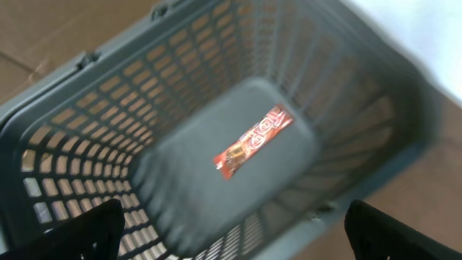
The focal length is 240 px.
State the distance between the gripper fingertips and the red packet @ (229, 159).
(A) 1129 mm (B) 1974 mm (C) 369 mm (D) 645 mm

(C)

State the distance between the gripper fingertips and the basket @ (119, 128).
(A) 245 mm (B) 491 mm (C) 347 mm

(C)

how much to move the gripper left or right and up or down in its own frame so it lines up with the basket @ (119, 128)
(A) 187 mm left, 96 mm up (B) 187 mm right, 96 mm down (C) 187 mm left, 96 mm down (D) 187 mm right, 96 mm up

(C)

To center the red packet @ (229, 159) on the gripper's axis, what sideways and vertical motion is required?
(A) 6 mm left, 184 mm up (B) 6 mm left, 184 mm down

(B)

